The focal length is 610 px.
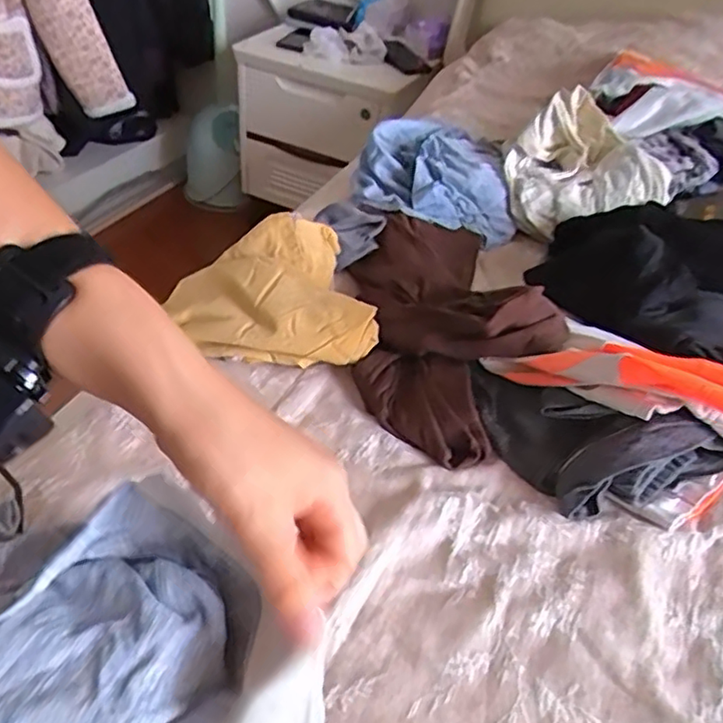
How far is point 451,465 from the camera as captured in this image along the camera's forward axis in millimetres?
502

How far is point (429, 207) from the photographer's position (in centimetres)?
77.8

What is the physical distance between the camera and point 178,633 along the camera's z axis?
26.5 centimetres

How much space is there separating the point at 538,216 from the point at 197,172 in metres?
1.332

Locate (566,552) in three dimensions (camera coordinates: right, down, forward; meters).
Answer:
(0.152, 0.142, 0.453)

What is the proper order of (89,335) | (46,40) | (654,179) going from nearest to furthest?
(89,335) → (654,179) → (46,40)

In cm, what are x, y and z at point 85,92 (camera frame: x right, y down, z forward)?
(-66.0, -64.2, 146.4)

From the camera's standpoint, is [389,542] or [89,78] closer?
[389,542]

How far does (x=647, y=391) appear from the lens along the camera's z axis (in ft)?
1.548

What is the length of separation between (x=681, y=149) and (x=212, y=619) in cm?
81.2

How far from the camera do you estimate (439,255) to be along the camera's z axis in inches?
28.47

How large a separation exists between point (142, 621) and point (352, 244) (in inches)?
20.15

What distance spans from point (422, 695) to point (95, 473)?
28.8cm

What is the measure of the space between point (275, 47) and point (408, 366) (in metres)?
1.279

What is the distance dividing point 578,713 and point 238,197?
1.590 metres

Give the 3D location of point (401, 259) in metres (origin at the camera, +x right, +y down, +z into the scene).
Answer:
(0.044, -0.113, 0.698)

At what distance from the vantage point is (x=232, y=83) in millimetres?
1745

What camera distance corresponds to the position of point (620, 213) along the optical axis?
0.711 m

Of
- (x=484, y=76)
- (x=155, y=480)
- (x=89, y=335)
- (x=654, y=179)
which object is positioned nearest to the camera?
(x=89, y=335)

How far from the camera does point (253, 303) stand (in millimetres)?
587

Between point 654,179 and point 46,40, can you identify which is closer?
point 654,179

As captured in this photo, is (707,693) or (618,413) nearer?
(707,693)

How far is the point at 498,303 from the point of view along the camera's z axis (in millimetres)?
534
